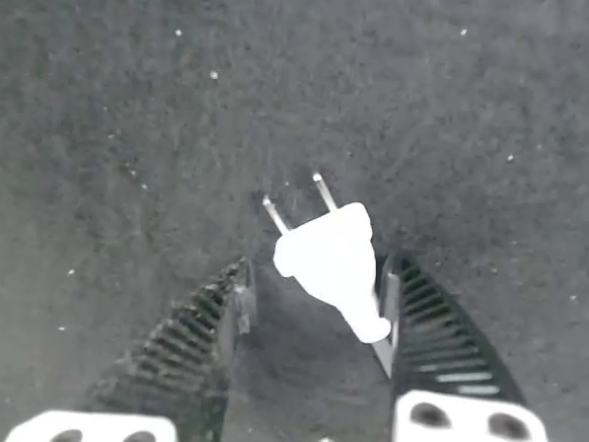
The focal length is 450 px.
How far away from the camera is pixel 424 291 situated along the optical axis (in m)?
0.104

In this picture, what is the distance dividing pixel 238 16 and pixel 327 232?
54 millimetres

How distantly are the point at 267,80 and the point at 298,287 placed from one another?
5.6 centimetres

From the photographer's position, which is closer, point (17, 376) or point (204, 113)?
point (204, 113)

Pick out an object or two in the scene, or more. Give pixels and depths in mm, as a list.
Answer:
- white two-prong plug [331, 261]: 118 mm
- table [455, 103]: 98 mm

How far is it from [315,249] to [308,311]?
2.1 centimetres

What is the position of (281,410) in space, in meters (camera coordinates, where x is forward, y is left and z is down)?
(0.148, 0.004, 0.062)

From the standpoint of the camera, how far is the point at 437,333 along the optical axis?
94mm

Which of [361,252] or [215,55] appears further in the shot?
[361,252]

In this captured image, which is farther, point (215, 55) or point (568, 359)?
point (568, 359)

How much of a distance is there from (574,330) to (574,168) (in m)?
0.050

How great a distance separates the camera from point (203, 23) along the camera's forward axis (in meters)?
0.093

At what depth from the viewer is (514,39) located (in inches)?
3.58

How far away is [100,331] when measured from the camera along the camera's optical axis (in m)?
0.135

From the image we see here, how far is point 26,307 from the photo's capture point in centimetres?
13.2

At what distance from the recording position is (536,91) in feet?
0.313

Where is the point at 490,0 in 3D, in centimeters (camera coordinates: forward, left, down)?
(8.8, -3.8, -4.3)

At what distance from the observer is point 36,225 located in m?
0.119
